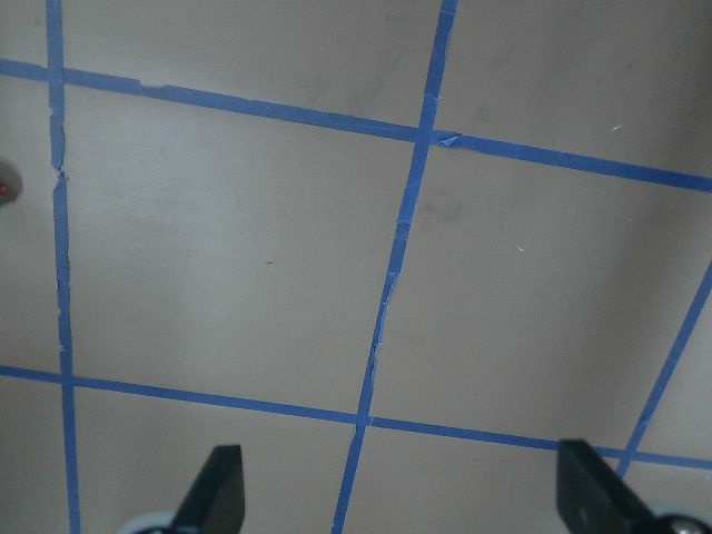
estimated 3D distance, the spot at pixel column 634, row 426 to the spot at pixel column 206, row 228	384 millimetres
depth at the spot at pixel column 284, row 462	448 millimetres
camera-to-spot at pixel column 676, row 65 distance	329 millimetres
